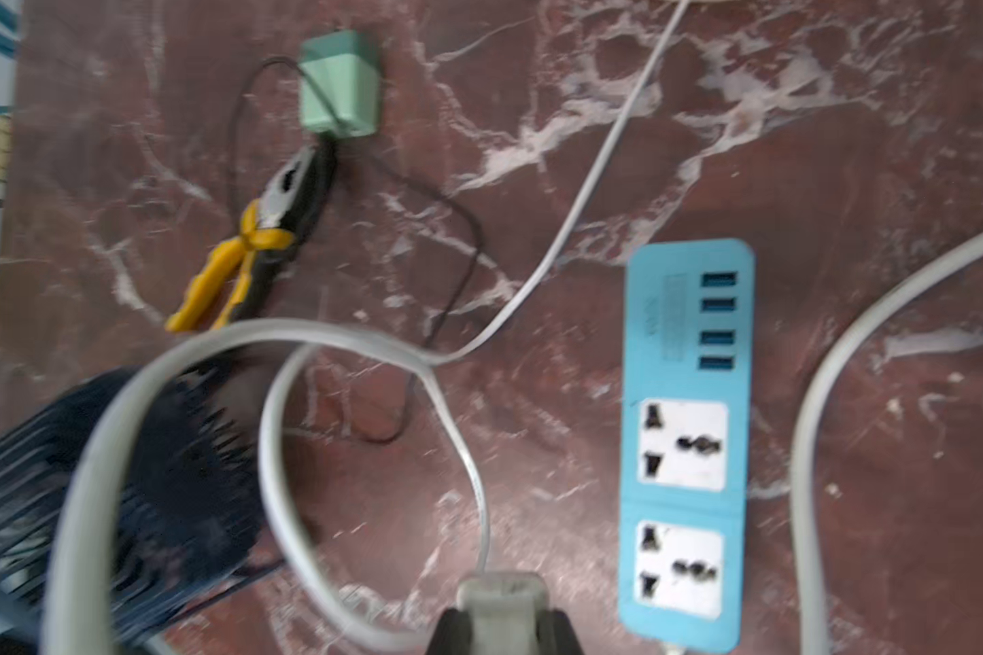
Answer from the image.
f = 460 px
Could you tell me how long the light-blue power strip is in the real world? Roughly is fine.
roughly 6 inches
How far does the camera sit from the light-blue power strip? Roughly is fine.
roughly 7 inches
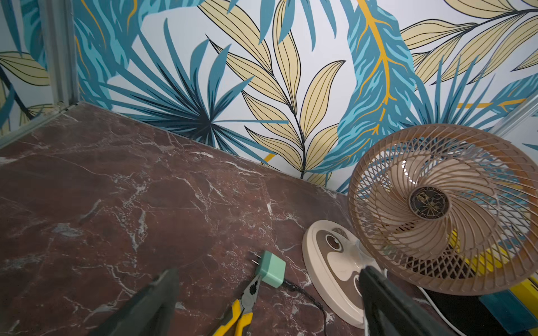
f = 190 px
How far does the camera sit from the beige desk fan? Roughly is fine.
roughly 12 inches
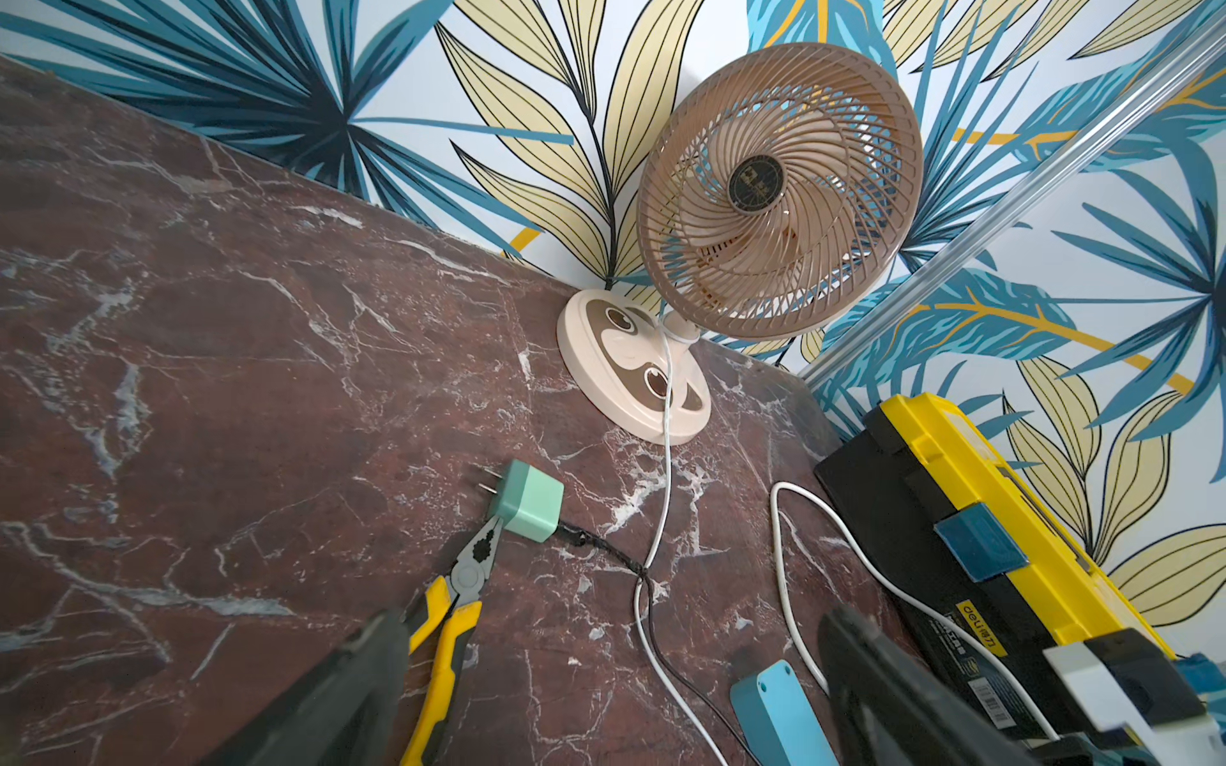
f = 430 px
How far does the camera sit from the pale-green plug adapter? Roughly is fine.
roughly 12 inches
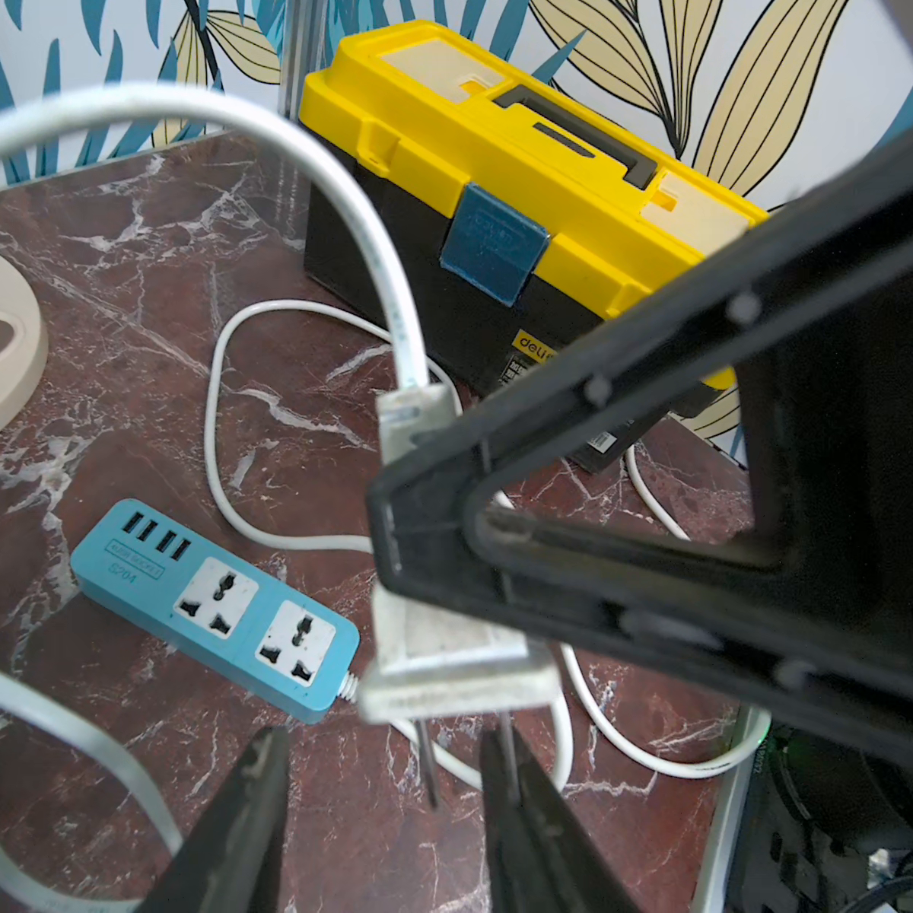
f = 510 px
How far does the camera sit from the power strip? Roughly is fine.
roughly 11 inches
